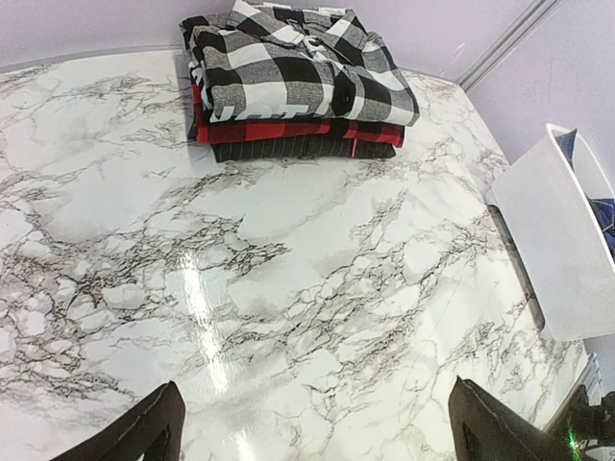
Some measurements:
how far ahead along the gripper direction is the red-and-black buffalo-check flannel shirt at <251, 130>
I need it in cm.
Around 25.4 cm

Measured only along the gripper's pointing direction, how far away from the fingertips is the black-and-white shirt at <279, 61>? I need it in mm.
Around 257 mm

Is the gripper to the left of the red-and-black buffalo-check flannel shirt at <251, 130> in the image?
No

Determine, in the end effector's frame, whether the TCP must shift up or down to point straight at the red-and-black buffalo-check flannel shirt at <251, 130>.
Up

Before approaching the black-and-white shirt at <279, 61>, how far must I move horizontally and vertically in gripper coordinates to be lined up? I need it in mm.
34 mm left, then 123 mm up

